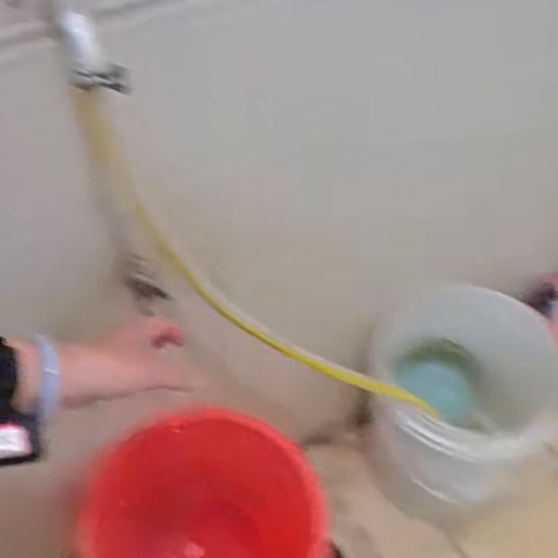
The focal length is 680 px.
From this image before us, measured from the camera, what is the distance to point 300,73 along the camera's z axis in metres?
0.821

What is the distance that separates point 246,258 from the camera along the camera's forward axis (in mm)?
1381

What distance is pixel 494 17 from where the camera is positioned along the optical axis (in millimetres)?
710

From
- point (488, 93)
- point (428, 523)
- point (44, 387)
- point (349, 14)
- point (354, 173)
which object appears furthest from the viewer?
point (428, 523)

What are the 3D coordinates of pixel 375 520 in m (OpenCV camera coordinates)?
(0.184, 0.468, 1.320)

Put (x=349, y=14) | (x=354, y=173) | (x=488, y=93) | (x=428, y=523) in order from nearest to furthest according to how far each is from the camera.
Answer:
(x=349, y=14)
(x=488, y=93)
(x=354, y=173)
(x=428, y=523)

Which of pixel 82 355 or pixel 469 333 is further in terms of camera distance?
pixel 469 333

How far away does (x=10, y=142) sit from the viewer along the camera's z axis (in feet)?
2.031

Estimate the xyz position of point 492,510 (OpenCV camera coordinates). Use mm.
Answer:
(393, 427, 1274)

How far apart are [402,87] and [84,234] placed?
43.3cm

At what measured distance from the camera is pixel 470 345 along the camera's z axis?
135.9cm

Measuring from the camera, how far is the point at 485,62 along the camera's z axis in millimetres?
810

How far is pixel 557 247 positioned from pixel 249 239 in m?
0.641

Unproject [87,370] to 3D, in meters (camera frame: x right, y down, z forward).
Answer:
(-0.158, 0.075, 0.547)

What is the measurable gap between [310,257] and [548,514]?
0.641 meters

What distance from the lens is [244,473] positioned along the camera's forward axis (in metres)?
1.014

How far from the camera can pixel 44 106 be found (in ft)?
1.965

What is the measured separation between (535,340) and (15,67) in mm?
1045

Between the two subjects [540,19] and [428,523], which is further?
[428,523]

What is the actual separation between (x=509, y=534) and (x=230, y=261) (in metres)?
0.734

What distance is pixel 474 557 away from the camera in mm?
1269

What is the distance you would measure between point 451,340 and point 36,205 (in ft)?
3.059

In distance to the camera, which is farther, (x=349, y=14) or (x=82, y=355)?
(x=349, y=14)
